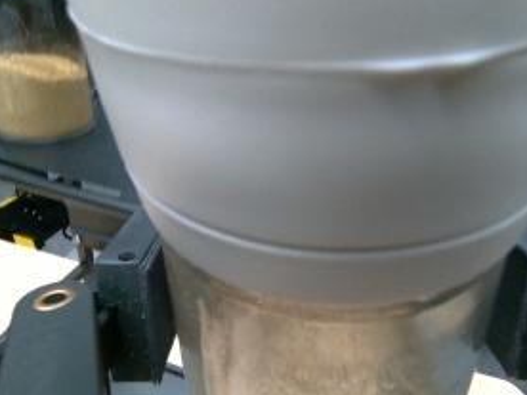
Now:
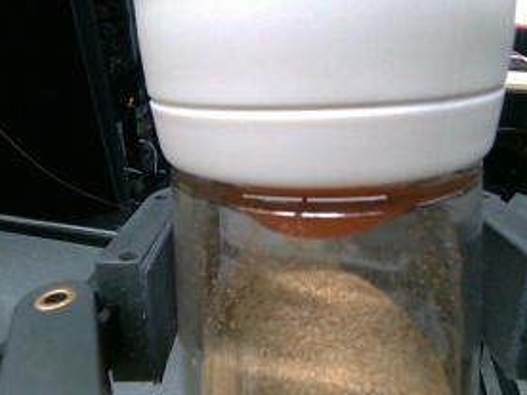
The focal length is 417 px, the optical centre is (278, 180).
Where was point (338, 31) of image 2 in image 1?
out of view
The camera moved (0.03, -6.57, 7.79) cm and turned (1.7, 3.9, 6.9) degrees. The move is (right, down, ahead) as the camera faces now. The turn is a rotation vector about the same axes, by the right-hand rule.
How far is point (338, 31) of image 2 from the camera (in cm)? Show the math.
Match in image 1: out of view, so can't triangulate
Estimated depth ~ 5.0 cm
